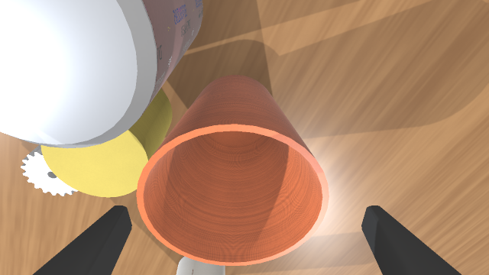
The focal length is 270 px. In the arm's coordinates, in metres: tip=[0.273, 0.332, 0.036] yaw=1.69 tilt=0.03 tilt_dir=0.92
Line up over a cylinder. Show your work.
Cylinder: at (114, 156)
Where the gripper would land: (242, 104)
Error right in the image ≈ -0.074 m
Error up in the image ≈ -0.003 m
Image right, in the arm's axes = (cos(yaw), sin(yaw)) = (cos(1.69), sin(1.69)) = (-0.119, 0.993)
Image up, in the arm's axes = (-sin(yaw), cos(yaw)) = (-0.993, -0.119)
Move = error right * image right + error up * image up = -0.074 * (-0.119, 0.993) + (-0.003) * (-0.993, -0.119) = (0.012, -0.073) m
Goal = tip + move = (0.273, 0.332) + (0.012, -0.073) = (0.285, 0.259) m
Distance to move = sqrt(0.012^2 + (-0.073)^2) = 0.074 m
Already lined up (within 0.02 m)? 0.074 >= 0.02, so no
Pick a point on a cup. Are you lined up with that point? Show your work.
Cup: at (233, 179)
Where the gripper would land: (242, 104)
Error right in the image ≈ -0.008 m
Error up in the image ≈ -0.041 m
Image right, in the arm's axes = (cos(yaw), sin(yaw)) = (cos(1.69), sin(1.69)) = (-0.119, 0.993)
Image up, in the arm's axes = (-sin(yaw), cos(yaw)) = (-0.993, -0.119)
Move = error right * image right + error up * image up = -0.008 * (-0.119, 0.993) + (-0.041) * (-0.993, -0.119) = (0.042, -0.003) m
Goal = tip + move = (0.273, 0.332) + (0.042, -0.003) = (0.315, 0.329) m
Distance to move = sqrt(0.042^2 + (-0.003)^2) = 0.042 m
Lined up (within 0.02 m)? 0.042 >= 0.02, so no
